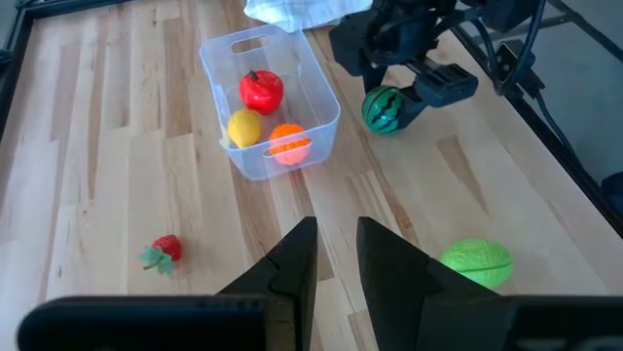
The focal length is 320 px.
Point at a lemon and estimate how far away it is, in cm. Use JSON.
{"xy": [243, 125], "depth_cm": 38.8}
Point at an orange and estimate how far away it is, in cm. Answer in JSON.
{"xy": [288, 151], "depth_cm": 35.7}
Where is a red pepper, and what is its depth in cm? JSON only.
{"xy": [260, 84], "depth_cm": 40.9}
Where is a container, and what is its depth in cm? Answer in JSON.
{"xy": [275, 50], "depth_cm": 50.8}
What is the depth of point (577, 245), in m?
0.345
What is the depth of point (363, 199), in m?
0.385
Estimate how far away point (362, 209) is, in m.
0.378
